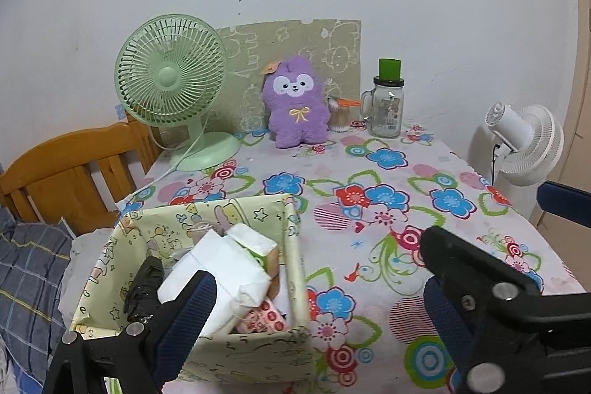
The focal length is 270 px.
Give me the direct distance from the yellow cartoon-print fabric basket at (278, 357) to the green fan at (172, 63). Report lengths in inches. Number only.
17.6
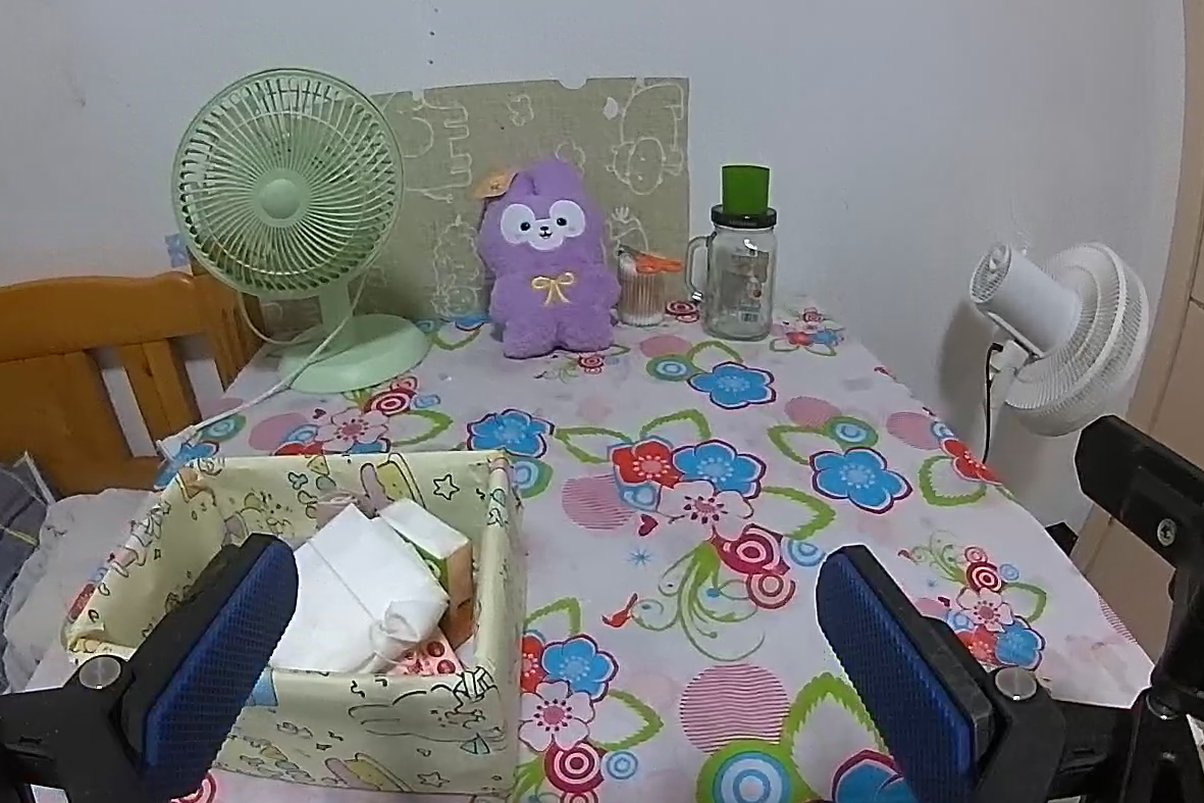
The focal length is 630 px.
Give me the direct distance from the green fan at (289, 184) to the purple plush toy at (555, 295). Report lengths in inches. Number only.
11.5
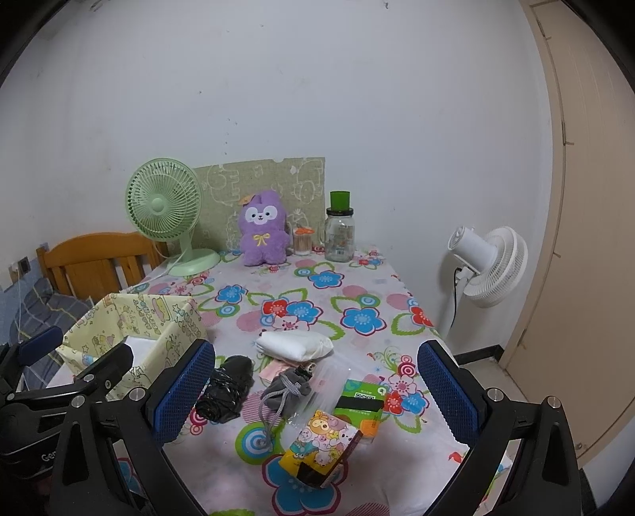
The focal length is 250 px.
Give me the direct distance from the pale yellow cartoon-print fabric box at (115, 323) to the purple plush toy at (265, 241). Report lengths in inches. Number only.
16.8
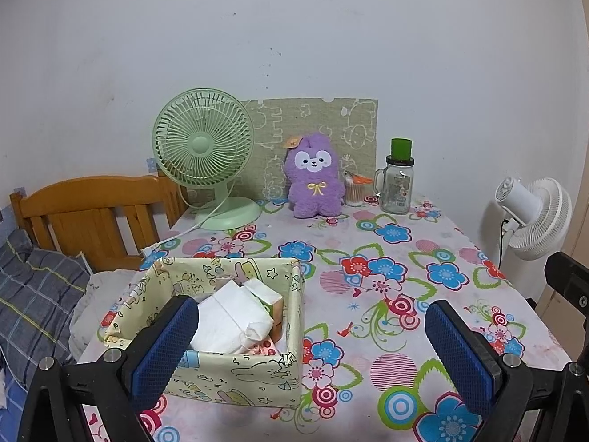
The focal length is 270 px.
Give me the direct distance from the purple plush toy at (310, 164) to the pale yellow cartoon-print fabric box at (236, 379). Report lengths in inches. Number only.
21.1
